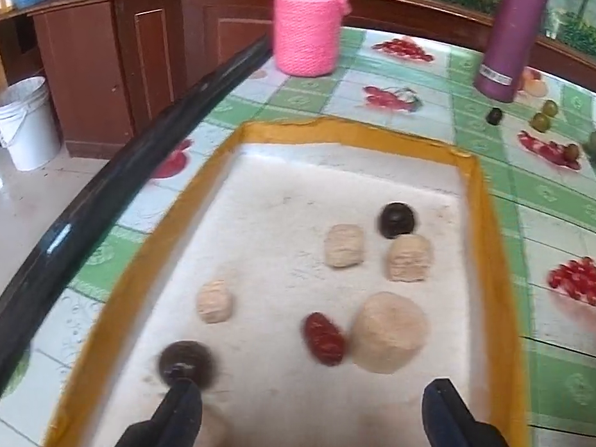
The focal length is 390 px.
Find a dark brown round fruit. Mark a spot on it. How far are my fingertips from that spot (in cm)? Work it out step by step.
Where the fingertips would meet: pixel (309, 384), depth ≈ 13.1 cm
Dark brown round fruit: pixel (186, 359), depth ≈ 17.6 cm
Forward = object depth - fingertip depth = 17.6 - 13.1 = 4.5 cm
Right of the fingertips ≈ -5.7 cm
Down from the fingertips ≈ 0.2 cm
Straight-line distance = √(forward² + right² + down²) = √(4.5² + (-5.7)² + 0.2²) = 7.3 cm
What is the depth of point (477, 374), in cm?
19.2
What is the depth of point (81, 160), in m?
1.496
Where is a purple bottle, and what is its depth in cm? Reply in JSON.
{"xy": [525, 9], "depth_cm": 34.2}
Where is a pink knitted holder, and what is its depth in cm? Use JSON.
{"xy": [307, 26], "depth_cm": 36.5}
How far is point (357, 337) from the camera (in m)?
0.195
